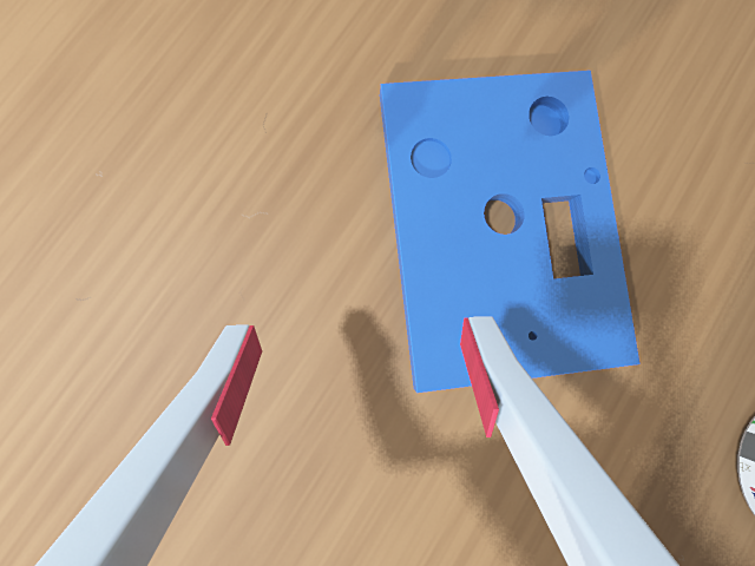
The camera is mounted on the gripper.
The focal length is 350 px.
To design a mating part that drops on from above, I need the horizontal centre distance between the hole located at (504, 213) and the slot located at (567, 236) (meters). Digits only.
0.039
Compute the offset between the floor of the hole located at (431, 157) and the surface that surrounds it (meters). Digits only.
0.003
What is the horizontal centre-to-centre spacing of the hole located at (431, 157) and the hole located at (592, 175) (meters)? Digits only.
0.096
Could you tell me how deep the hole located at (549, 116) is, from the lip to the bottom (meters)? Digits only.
0.009
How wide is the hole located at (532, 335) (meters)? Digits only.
0.005
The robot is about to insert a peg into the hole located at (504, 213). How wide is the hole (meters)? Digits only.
0.024
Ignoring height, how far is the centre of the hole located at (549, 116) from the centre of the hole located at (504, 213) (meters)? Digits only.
0.066
